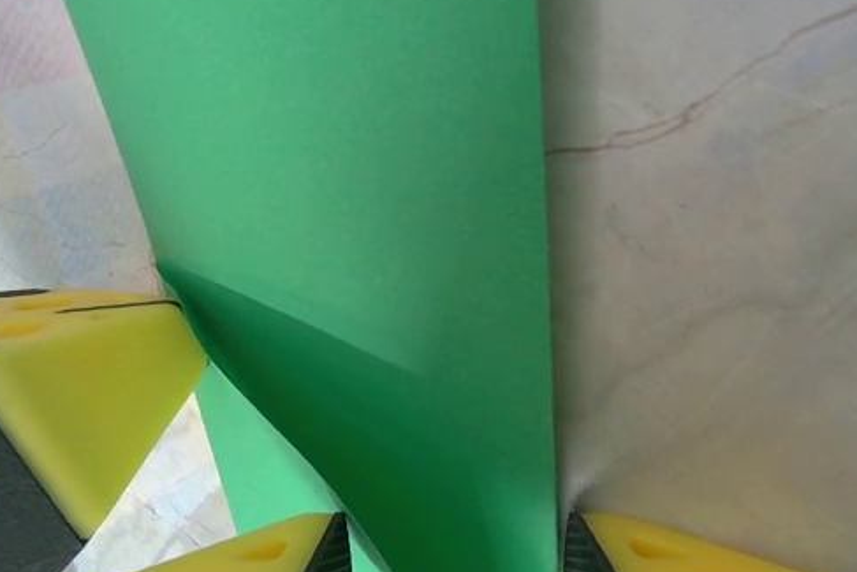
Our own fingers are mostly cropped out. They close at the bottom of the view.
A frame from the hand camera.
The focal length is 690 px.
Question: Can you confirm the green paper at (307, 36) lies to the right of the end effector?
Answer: No.

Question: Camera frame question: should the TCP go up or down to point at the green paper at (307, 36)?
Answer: Up, in the image.

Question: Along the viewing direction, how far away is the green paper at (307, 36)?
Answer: 8.4 centimetres or so.

